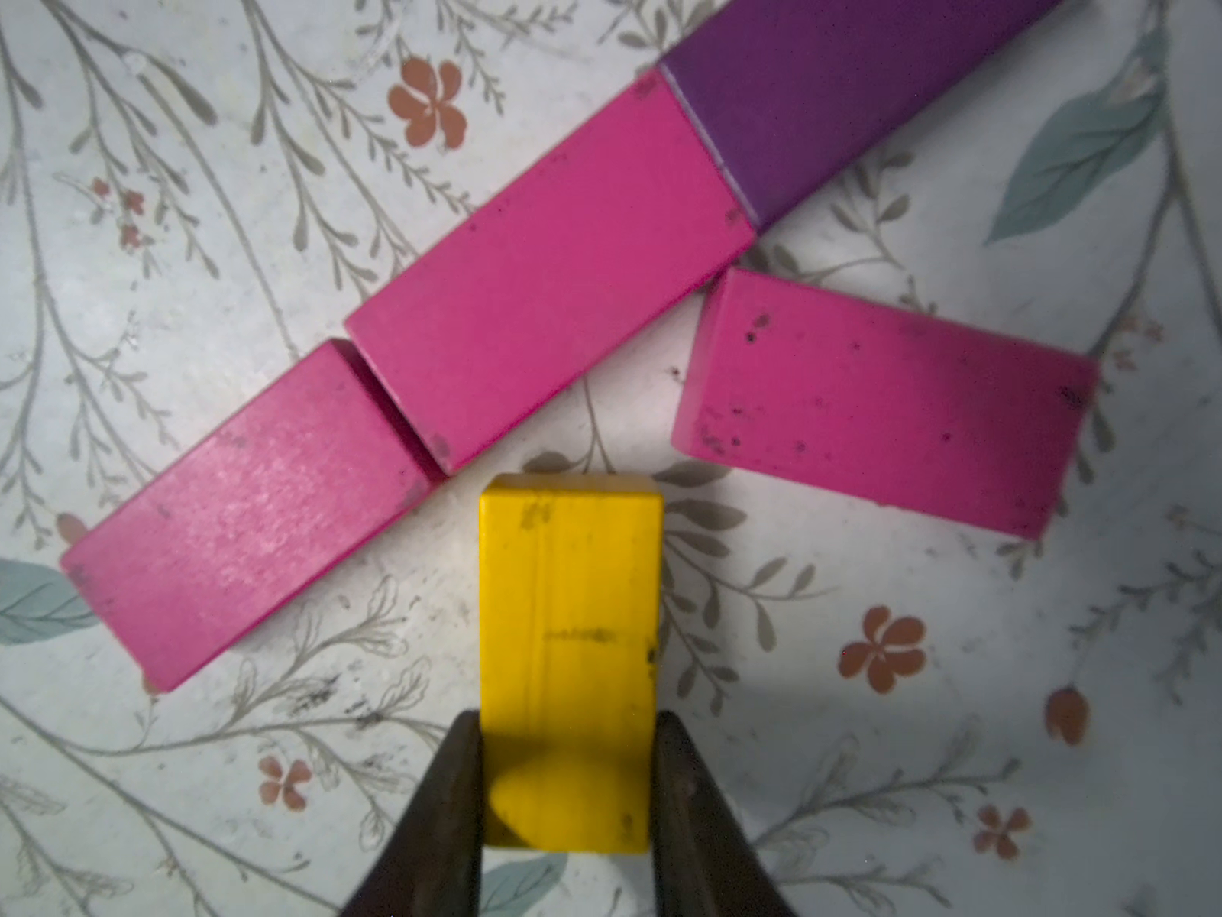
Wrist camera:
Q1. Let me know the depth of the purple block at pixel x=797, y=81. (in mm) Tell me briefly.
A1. It's about 77 millimeters away.

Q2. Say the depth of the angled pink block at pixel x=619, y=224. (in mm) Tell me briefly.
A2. 79 millimeters from the camera.

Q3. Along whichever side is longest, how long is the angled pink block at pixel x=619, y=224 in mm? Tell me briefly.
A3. 60 millimeters.

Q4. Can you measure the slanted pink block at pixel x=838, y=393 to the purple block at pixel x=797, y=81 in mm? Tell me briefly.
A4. Somewhere around 44 millimeters.

